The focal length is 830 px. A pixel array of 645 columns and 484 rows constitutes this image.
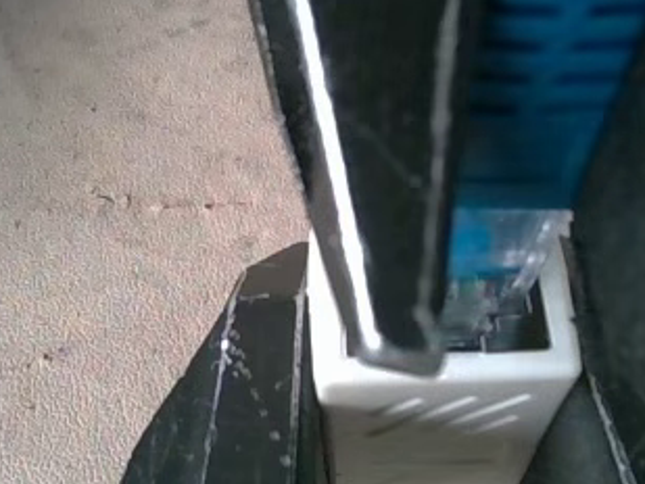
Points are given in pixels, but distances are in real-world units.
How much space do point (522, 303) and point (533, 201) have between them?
0.013m

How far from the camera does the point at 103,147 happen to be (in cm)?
11.4

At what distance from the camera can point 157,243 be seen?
10.7 cm

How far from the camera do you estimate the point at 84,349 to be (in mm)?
99

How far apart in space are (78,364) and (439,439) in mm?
45

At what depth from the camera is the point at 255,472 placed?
6.4 cm

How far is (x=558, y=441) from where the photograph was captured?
76 mm

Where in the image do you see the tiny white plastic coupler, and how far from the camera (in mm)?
(441, 420), 76 mm

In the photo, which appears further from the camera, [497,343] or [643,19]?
[497,343]

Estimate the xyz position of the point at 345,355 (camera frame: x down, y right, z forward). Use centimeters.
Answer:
(1.0, 0.2, 7.2)

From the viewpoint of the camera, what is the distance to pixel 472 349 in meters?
0.070

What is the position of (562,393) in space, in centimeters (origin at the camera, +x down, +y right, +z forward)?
(1.3, 2.1, 7.1)

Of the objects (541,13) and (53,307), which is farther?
(53,307)

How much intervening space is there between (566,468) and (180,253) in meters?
0.055

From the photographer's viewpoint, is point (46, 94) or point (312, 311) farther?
point (46, 94)

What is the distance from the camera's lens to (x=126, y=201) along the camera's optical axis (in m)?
0.110

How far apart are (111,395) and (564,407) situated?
5.1 cm

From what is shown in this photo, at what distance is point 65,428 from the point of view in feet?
0.309
